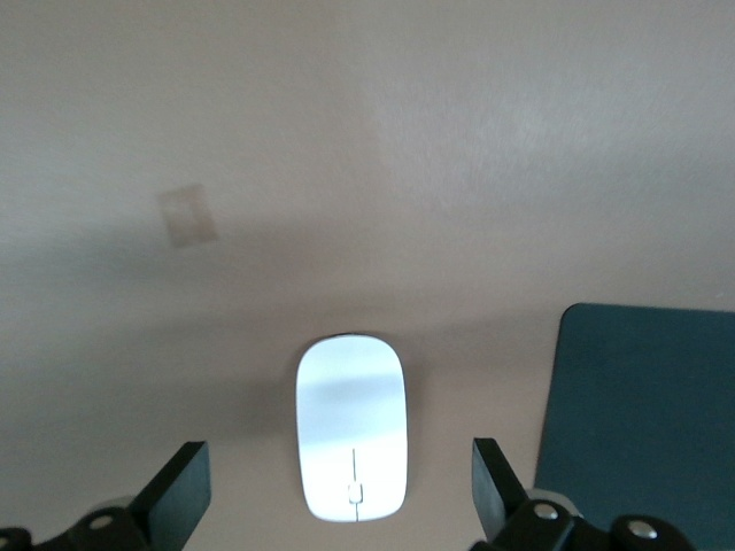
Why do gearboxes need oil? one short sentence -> Oil cuts friction and wear between the gear teeth and carries heat away.
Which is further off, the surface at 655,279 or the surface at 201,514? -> The surface at 655,279
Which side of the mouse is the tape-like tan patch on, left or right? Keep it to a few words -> Left of it, further up
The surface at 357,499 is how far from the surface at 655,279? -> Roughly 21 cm
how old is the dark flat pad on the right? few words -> Can't tell from the photo
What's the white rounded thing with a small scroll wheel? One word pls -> Mouse
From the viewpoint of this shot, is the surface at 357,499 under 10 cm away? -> No
